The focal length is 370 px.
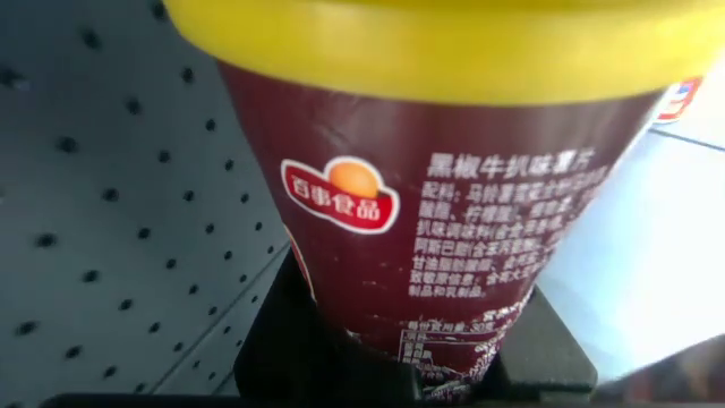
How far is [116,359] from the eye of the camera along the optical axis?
16.9cm

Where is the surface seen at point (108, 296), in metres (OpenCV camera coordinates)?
(-0.106, 0.037, 0.154)

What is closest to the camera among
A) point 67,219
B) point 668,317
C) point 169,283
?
point 67,219

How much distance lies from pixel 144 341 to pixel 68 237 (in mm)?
72

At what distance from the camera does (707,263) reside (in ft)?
1.02

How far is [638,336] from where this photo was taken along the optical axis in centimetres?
26.5

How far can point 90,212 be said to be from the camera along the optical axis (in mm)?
135

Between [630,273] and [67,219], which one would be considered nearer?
[67,219]

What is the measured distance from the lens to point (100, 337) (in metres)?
0.16

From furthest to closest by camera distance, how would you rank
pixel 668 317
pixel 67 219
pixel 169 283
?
pixel 668 317, pixel 169 283, pixel 67 219

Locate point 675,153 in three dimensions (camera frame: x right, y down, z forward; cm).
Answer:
(34.1, -5.8, 41.3)

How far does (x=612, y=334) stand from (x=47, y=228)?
0.33 metres

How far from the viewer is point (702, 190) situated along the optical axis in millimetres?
372

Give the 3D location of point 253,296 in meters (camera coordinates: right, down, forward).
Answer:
(-0.072, 0.058, 0.243)

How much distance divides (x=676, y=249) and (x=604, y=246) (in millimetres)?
60

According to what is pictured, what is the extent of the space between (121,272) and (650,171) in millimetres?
469

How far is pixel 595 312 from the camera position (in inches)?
10.95

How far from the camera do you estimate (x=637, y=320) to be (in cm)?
27.4

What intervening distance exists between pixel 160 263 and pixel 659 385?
305 mm

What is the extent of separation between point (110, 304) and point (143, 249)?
2.6cm

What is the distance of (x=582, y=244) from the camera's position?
12.73 inches

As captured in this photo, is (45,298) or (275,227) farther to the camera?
(275,227)

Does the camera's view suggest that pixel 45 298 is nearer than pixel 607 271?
Yes
